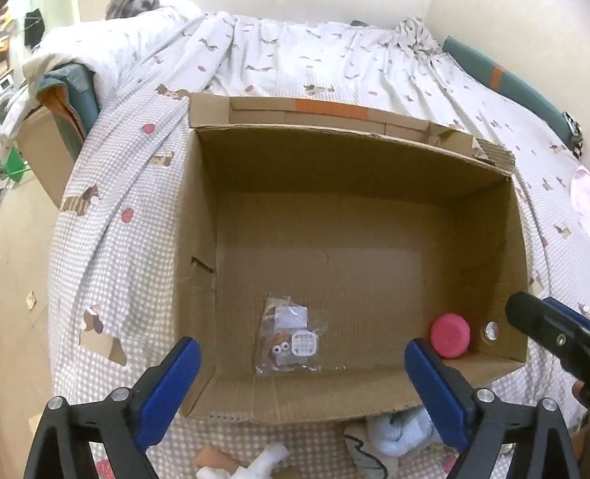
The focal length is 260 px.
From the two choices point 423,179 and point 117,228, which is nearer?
point 423,179

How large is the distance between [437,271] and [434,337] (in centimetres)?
7.4

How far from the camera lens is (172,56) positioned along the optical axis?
1.631ft

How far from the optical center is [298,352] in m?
0.216

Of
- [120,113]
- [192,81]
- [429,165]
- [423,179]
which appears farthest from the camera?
[192,81]

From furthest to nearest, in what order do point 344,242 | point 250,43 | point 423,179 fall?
point 250,43
point 344,242
point 423,179

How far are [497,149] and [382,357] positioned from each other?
0.257m

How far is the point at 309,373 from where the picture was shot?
0.711 feet

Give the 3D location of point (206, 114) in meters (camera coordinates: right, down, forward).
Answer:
(-0.070, -0.101, 0.184)

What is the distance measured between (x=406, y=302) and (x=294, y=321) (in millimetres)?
118

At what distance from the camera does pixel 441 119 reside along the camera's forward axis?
54.0 cm

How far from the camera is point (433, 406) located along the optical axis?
70 mm

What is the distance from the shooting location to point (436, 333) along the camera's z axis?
0.762 feet

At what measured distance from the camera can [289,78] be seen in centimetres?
55.8

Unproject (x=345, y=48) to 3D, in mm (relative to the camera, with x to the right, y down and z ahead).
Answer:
(191, -776, 844)

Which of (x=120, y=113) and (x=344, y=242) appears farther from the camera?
(x=120, y=113)

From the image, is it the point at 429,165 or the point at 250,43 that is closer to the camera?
the point at 429,165

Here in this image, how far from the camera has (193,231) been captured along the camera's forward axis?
0.167m

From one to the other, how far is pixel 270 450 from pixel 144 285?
20.4cm

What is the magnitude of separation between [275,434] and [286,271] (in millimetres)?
148

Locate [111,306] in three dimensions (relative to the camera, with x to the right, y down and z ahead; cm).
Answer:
(-19.2, 6.5, 22.0)

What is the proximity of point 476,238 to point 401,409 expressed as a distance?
0.206 meters

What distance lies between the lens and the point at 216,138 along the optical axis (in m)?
0.167
